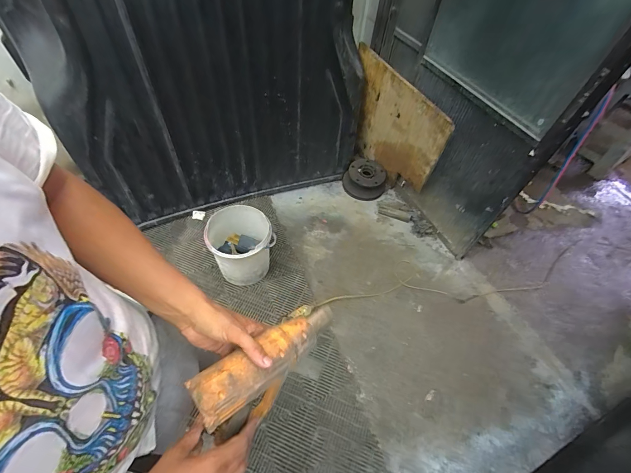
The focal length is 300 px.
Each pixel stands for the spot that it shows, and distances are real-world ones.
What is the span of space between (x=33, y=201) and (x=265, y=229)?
1.262 m

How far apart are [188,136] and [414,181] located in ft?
4.214

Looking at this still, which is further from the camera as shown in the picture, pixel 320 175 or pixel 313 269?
pixel 320 175

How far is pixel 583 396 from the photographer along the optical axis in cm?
131.9

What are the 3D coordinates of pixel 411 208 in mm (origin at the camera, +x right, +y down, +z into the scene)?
(616, -179, 1954)

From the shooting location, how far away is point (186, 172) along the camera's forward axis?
5.161 feet

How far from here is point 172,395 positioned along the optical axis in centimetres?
54.9

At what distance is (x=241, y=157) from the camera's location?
1.672 meters

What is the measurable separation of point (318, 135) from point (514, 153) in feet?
3.288

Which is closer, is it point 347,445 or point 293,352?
point 293,352

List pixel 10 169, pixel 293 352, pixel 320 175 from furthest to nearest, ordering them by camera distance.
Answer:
pixel 320 175
pixel 293 352
pixel 10 169

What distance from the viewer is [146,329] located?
0.420 m

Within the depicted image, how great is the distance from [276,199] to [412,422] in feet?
4.512

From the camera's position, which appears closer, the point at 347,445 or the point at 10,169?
the point at 10,169

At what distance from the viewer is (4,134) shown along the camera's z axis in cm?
26.2

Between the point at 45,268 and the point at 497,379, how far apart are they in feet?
5.428

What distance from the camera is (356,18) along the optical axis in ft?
5.734

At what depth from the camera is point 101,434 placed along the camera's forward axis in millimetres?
296

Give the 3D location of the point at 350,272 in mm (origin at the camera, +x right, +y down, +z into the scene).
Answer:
(192, 199, 1661)

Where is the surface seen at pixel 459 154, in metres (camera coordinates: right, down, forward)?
(0.740, -0.423, 1.564)

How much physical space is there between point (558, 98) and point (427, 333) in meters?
1.095

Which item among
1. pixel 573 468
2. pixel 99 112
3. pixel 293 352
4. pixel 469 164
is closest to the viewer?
pixel 293 352

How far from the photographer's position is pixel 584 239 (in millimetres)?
1901
